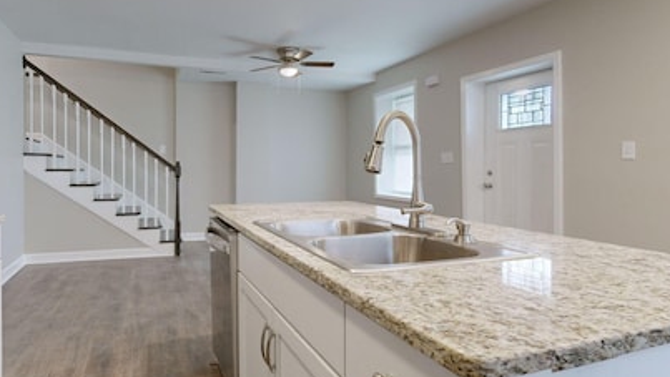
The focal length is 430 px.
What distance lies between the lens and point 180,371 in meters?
2.27

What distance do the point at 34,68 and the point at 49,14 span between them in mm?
1534

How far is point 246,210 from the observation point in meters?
2.22

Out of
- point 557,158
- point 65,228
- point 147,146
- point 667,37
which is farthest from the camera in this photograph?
point 147,146

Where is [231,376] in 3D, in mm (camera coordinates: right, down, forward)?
(-467, 825, 1897)

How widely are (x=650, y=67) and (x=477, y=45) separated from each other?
5.03ft

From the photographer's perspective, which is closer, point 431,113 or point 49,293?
point 49,293

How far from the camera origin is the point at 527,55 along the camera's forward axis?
12.8 ft

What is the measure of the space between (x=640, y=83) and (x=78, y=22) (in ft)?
14.3

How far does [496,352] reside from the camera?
0.58m

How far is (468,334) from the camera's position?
64 cm

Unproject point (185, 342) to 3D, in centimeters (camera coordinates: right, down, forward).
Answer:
(-95, 96, 263)

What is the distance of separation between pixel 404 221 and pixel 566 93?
2485mm

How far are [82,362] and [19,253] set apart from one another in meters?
2.49

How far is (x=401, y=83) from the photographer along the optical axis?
217 inches

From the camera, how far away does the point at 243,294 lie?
5.73 feet

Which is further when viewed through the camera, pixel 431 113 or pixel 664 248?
pixel 431 113

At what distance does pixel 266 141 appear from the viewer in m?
6.24

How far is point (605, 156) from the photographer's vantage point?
11.2 feet

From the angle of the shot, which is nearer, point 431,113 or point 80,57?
point 80,57

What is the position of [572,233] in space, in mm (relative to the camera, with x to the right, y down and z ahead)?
(1783, 332, 3655)

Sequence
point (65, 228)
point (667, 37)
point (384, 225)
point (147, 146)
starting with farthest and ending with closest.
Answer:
point (147, 146) > point (65, 228) > point (667, 37) > point (384, 225)

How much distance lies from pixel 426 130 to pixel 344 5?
80.0 inches
